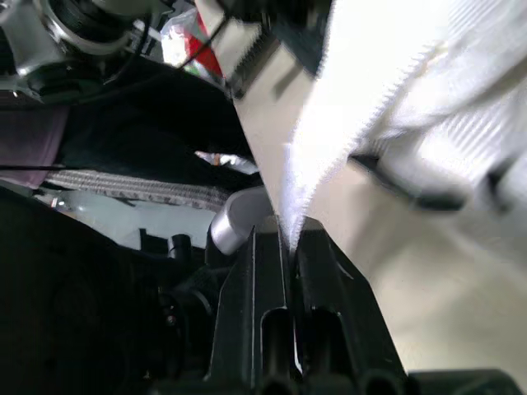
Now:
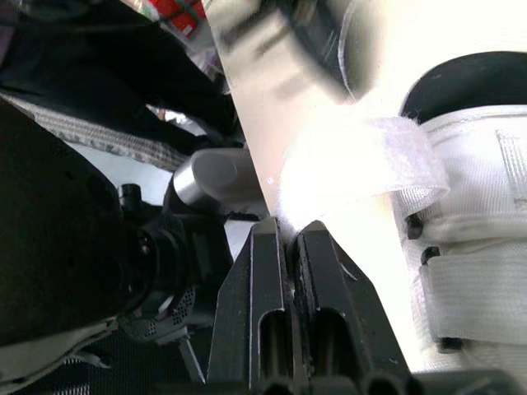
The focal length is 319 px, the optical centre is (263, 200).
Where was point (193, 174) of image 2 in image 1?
[229, 220]
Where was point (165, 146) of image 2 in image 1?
[220, 190]
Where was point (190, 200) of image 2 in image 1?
[230, 249]
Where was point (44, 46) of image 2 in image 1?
[95, 116]
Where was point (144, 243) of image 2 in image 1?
[170, 312]
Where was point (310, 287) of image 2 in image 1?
on the gripper
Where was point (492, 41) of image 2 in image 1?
out of view
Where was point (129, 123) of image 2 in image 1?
[182, 173]
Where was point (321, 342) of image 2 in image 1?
on the gripper
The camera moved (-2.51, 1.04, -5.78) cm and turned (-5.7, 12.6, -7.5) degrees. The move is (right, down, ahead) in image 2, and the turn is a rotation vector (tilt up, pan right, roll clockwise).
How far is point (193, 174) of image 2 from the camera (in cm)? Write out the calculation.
In image 1: (229, 220)
Lens distortion: small
Corrected for the turn = (229, 220) rotated by (5.7, -12.6, 7.5) degrees = (155, 179)
Shift in x = 155 - 193 = -38 px
Pixels from centre = 155 - 263 = -108 px
Depth = (focal length * move right - pixels from centre * move ahead) / shift = (319 * (-2.51) - (-108) * (-5.78)) / (-38) = (-800.69 - 624.24) / (-38) = -1424.93 / (-38) = 37.5 cm
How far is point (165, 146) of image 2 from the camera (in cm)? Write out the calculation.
In image 1: (220, 190)
Lens distortion: small
Corrected for the turn = (220, 190) rotated by (5.7, -12.6, 7.5) degrees = (149, 146)
Shift in x = 149 - 165 = -16 px
Pixels from centre = 149 - 263 = -114 px
Depth = (focal length * move right - pixels from centre * move ahead) / shift = (319 * (-2.51) - (-114) * (-5.78)) / (-16) = (-800.69 - 658.92) / (-16) = -1459.61 / (-16) = 91.2 cm
